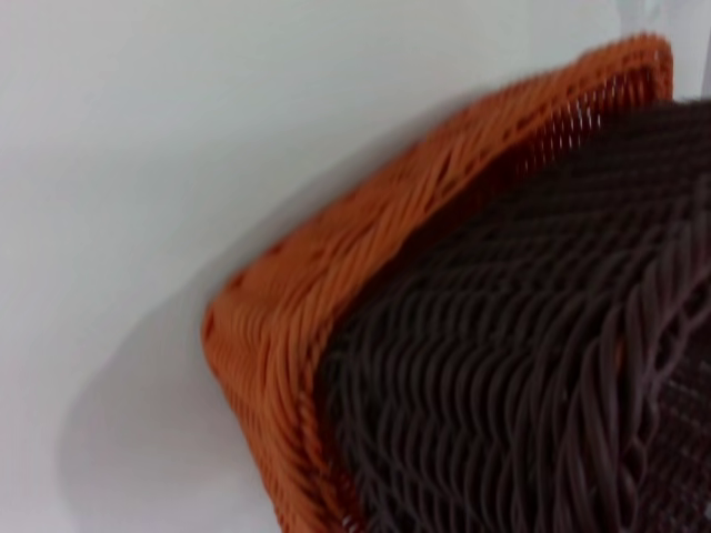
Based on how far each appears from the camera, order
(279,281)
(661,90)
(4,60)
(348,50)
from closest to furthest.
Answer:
(4,60)
(279,281)
(348,50)
(661,90)

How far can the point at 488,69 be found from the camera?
384 mm

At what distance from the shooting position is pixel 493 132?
262 mm

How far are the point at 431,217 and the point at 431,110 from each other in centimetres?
13.5

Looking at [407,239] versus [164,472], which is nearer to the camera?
[407,239]

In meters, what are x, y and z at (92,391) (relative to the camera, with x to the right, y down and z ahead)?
(-0.099, 0.045, 0.249)

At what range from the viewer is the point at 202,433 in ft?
0.953

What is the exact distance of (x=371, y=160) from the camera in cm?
33.0

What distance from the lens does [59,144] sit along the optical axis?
220mm

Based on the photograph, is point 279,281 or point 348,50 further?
point 348,50

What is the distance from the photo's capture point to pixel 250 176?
0.914 ft

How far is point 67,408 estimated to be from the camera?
243 millimetres

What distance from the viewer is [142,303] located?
25.5 cm

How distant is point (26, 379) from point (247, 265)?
94 millimetres

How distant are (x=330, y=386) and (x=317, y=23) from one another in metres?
0.162

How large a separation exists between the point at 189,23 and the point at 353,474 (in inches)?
6.55

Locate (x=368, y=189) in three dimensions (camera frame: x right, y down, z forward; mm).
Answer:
(2, -35, 297)

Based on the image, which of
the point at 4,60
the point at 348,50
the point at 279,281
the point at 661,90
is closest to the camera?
the point at 4,60

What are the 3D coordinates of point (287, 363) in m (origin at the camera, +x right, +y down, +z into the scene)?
(-0.023, 0.029, 0.200)

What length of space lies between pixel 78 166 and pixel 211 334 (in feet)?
0.269

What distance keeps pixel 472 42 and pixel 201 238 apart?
193 mm

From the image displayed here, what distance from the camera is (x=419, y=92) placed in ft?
1.129

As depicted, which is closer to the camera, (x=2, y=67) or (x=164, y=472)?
(x=2, y=67)
